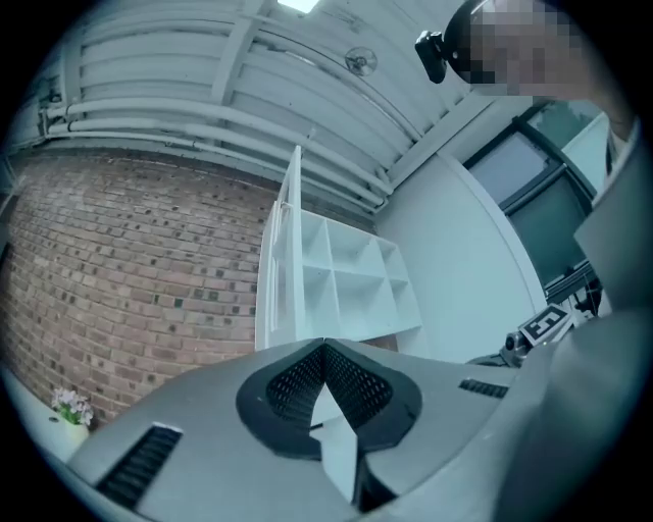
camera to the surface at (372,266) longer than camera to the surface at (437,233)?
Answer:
no
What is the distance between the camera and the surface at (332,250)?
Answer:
I'd say 112.5 centimetres.
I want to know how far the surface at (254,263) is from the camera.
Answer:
The depth is 83.0 centimetres.
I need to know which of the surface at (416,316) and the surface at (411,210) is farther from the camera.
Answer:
The surface at (411,210) is the more distant one.
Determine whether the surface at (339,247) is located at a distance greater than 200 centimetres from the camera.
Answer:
no
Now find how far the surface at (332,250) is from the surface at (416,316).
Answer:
~76.7 centimetres
